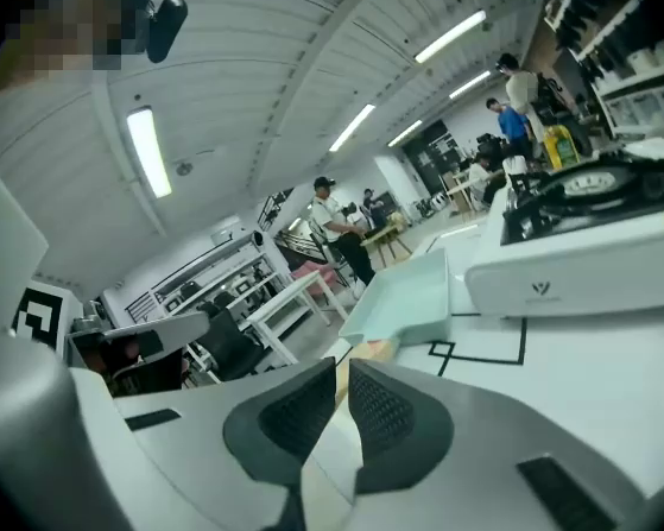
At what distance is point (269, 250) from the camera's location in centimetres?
356.1

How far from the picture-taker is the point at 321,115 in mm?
2702

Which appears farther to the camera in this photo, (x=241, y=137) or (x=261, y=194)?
(x=261, y=194)

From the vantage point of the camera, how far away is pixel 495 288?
12.7 cm

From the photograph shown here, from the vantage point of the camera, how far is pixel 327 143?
376.9 centimetres

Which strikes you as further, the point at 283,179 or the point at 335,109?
the point at 283,179

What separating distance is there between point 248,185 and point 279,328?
9.945 ft

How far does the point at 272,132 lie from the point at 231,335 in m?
2.882

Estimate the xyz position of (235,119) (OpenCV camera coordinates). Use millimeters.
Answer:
(-1268, -1893, 1813)

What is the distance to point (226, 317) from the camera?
6.351 ft

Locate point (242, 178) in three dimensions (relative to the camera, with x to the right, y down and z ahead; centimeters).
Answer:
(-178.9, -173.1, 320.9)

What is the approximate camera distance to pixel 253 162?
293.1 cm

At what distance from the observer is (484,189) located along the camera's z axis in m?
2.173

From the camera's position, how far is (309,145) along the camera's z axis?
3.480m

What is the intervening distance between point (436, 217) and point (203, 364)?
5.871m

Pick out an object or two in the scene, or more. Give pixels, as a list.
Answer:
- pan (416, 294)

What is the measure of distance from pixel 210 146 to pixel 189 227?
1.734 metres

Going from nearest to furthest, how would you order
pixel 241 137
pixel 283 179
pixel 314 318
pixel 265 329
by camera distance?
pixel 265 329 < pixel 241 137 < pixel 314 318 < pixel 283 179
